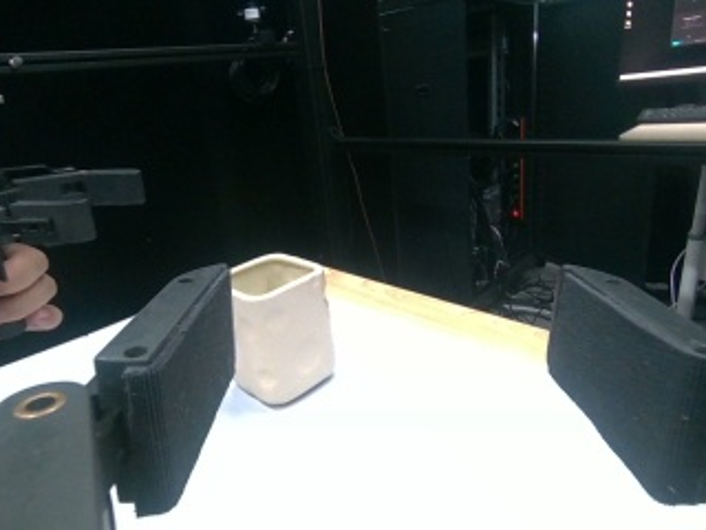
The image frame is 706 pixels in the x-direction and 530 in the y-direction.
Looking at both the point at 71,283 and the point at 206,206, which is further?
the point at 206,206

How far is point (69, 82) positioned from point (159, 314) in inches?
53.18

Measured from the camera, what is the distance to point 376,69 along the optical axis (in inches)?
57.44

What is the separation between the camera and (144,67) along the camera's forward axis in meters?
1.27

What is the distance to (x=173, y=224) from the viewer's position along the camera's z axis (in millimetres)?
1436

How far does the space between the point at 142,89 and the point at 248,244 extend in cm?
57.3

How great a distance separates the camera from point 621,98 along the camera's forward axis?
5.415 feet

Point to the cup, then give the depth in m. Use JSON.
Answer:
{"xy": [281, 327], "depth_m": 0.386}

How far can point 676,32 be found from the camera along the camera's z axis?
130.6cm

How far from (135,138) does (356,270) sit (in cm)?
88.2

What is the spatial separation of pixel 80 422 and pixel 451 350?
1.447 feet

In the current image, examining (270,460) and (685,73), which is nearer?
(270,460)

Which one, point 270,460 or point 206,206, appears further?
point 206,206

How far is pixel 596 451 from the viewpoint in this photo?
0.34 meters

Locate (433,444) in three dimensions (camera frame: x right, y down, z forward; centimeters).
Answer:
(5.9, 13.3, 35.6)

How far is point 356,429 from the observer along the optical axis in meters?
0.38

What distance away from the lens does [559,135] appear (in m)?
1.98

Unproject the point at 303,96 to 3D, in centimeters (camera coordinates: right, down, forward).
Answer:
(-16.4, -55.2, 156.0)
